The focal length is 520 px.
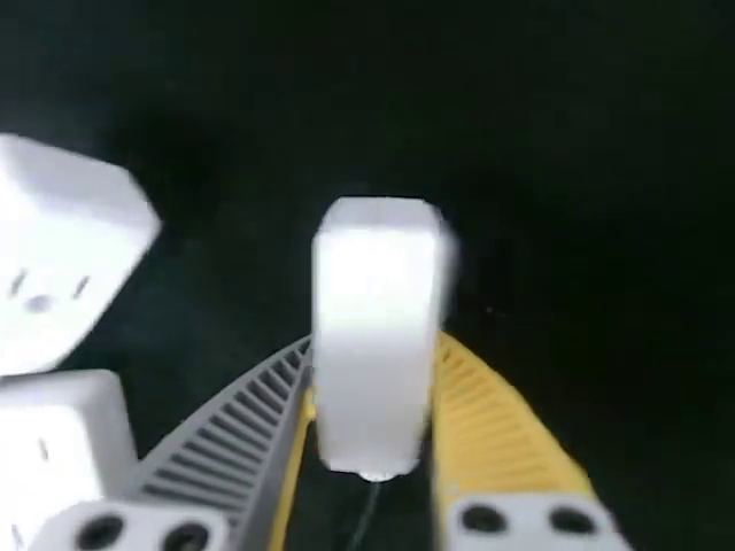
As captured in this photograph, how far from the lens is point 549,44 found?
4.51 inches

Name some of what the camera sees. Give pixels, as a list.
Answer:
- white two-prong plug (377,334)

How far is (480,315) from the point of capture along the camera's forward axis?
0.130 m

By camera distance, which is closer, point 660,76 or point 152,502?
point 152,502

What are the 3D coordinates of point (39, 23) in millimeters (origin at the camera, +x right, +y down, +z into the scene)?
(-79, -62, 126)

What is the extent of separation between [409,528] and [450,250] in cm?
8.0

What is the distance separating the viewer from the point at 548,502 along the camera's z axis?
77 millimetres

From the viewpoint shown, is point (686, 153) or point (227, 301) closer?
point (686, 153)

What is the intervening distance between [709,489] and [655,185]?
0.265ft

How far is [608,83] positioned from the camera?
0.378ft

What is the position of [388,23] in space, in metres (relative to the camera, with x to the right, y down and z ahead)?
(0.005, -0.057, 0.117)

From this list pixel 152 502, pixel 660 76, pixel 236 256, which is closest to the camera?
pixel 152 502

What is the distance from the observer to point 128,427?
5.80 inches

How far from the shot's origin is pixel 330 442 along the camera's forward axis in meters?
0.116

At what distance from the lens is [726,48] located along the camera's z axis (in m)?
0.111

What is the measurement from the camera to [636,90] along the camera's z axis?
0.115 m

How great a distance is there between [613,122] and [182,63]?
0.332 ft

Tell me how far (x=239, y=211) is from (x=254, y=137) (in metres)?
0.019
